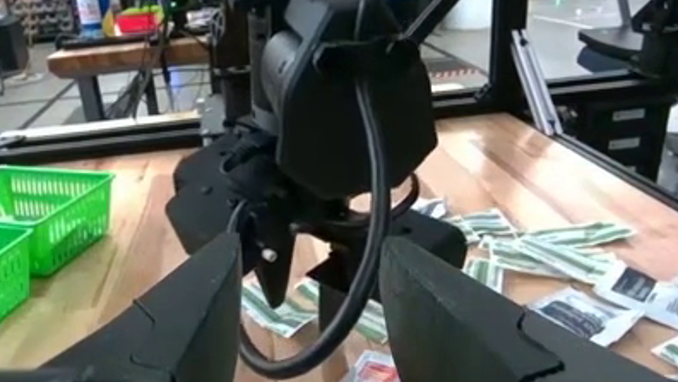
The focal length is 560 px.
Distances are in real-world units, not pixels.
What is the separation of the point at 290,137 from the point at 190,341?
14.7cm

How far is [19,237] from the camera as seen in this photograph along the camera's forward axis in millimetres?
414

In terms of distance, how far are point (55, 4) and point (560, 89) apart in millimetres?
4637

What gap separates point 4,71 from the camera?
14.716ft

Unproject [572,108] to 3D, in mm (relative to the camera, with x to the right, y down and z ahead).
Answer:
(330, -119, 834)

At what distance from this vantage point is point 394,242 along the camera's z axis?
104 millimetres

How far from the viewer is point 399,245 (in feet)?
0.338

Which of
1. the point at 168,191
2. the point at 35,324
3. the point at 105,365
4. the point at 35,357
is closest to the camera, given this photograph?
the point at 105,365

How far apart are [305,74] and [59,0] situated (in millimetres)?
4985

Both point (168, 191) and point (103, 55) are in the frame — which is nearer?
point (168, 191)

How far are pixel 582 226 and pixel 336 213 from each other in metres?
0.280

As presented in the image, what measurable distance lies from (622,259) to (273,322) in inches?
10.62

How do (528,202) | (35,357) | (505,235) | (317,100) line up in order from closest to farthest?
(317,100) < (35,357) < (505,235) < (528,202)

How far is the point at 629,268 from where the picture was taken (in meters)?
0.434

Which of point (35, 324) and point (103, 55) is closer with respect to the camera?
point (35, 324)

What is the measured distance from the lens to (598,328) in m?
0.377

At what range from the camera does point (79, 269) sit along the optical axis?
46.1cm

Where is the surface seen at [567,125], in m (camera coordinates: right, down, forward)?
(0.324, -0.095, 0.840)

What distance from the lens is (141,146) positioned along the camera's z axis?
2.434ft

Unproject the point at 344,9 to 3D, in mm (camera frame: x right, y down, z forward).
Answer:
(2, -66, 200)

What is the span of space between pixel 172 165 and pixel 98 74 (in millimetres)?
1246

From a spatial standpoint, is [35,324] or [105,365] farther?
[35,324]

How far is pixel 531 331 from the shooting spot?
0.237 ft
